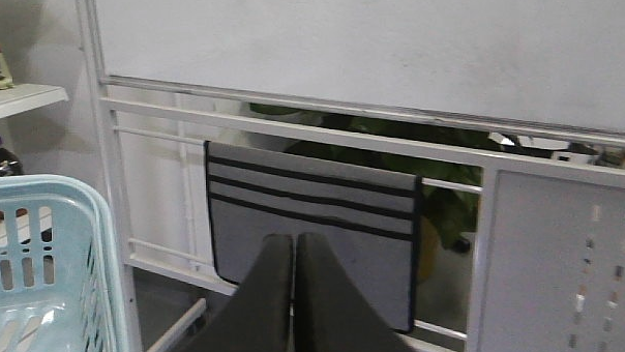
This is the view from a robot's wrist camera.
**Question:** In the wrist camera image, what side-to-side and up-down translation aligns the tool tip with the basket at column 46, row 332?
**Answer:** Left: 20.1 cm, down: 22.6 cm

**Question:** How far past the fingertips, in the pointing direction, is the basket at column 46, row 332?
**Answer:** 24.1 cm

